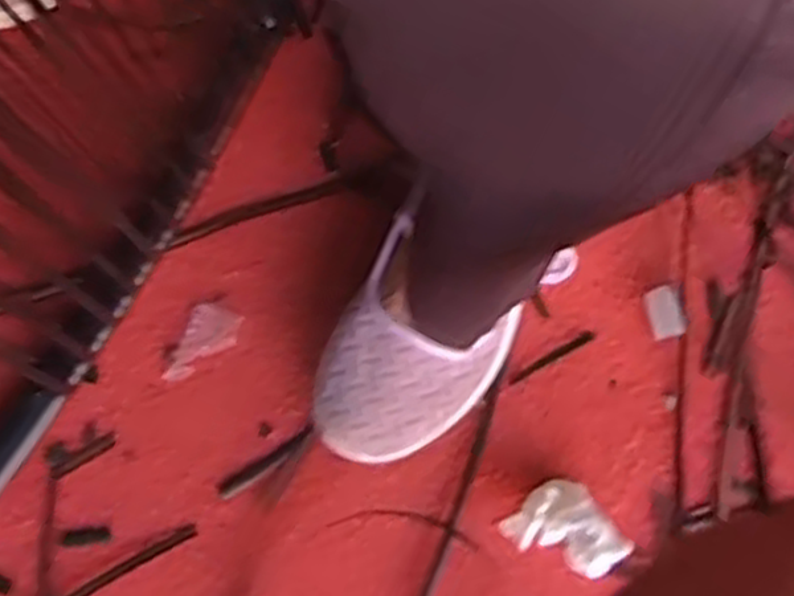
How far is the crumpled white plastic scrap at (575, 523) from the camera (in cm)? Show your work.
Opposite edges: (530, 491), (611, 573)
True size: about 6.8 cm
Size in the image = sqrt((611 - 530)^2 + (573 - 491)^2) = 115 px
Focal length: about 980 px
Depth = focal length * true size / size in the image = 980 * 6.8 / 115 = 57.9 cm
